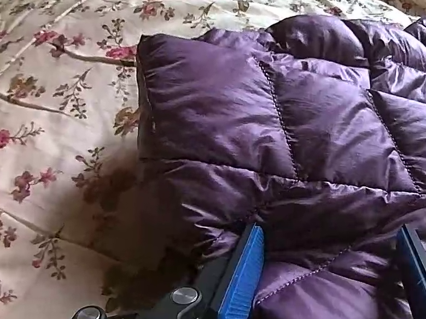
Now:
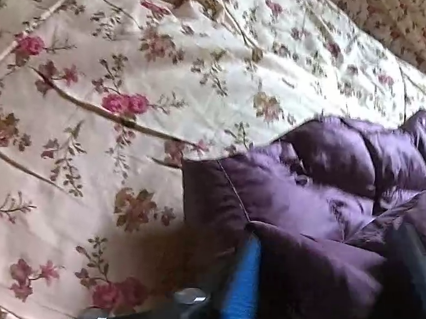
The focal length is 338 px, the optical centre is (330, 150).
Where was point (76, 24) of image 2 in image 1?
[83, 17]
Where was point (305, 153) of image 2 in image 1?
[281, 33]
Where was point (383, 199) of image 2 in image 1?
[375, 62]
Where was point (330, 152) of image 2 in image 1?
[305, 27]
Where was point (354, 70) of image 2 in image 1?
hidden
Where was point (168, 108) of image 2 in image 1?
hidden
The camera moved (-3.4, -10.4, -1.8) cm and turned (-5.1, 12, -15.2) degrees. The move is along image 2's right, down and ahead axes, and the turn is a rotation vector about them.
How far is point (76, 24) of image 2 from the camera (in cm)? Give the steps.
In image 1: (83, 17)
Lens distortion: too large to triangulate
Depth ~ 18.1 cm
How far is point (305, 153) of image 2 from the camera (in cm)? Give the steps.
In image 1: (281, 33)
Lens distortion: too large to triangulate
Depth ~ 20.5 cm
